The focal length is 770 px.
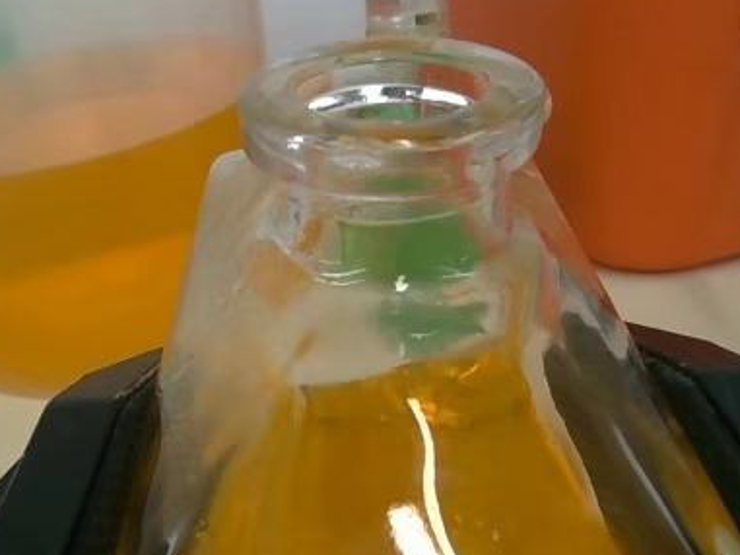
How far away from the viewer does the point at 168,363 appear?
0.252ft

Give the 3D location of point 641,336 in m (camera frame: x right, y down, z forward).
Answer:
(0.028, 0.006, 0.081)

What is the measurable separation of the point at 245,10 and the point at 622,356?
0.257 meters

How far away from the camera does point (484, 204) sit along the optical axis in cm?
7.7

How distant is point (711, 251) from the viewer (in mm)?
323

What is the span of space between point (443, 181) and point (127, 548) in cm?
4.4

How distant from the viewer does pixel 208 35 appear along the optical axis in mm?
273

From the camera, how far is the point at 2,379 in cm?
28.6

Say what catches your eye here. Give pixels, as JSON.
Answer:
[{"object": "square bottle", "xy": [436, 544]}]

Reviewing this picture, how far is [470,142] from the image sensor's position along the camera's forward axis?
0.244ft

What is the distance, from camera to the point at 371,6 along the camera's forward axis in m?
0.280

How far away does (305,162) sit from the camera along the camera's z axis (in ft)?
0.249

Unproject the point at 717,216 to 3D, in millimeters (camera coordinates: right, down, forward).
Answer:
(137, -24, 309)
